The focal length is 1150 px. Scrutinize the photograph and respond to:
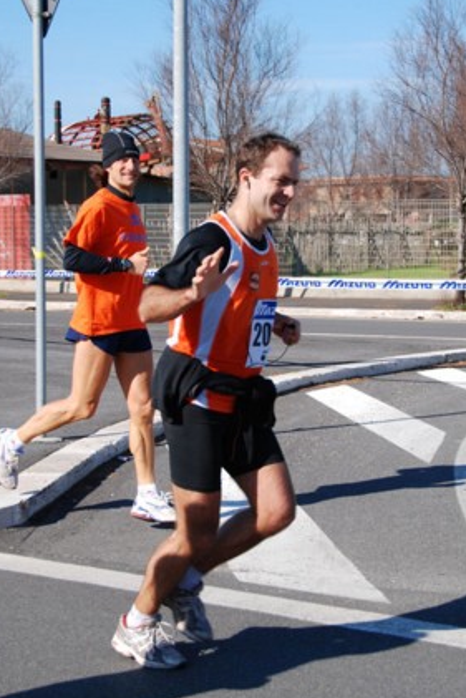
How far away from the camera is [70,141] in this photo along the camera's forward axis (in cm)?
5306

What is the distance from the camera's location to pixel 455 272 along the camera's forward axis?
2572 centimetres

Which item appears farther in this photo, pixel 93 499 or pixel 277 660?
pixel 93 499

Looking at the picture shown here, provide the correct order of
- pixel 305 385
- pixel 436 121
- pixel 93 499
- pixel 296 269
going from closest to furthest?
1. pixel 93 499
2. pixel 305 385
3. pixel 436 121
4. pixel 296 269

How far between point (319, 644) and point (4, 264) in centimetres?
2998

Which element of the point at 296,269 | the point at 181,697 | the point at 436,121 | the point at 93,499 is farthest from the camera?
the point at 296,269

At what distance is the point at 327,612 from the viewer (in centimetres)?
484

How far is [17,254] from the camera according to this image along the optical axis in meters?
33.1

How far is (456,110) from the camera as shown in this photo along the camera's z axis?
2315 cm

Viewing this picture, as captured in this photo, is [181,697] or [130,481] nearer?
[181,697]

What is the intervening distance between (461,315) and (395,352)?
7586mm

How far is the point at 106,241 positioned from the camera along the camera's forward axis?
20.6ft

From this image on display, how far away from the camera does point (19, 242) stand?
33069 millimetres

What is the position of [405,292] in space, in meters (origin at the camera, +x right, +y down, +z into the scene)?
(3.94, -1.29, 26.18)

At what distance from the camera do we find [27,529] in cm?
618

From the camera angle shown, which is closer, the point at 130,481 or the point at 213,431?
the point at 213,431

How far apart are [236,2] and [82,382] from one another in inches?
861

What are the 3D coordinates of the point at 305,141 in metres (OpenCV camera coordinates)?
(2.01, -5.72, 31.54)

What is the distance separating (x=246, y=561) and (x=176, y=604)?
1175 mm

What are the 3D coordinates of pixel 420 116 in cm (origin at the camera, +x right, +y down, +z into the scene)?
(389, -482, 2366)

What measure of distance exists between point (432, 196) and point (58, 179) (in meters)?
20.7

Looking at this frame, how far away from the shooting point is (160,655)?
13.9 ft

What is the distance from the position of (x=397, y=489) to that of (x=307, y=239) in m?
24.0
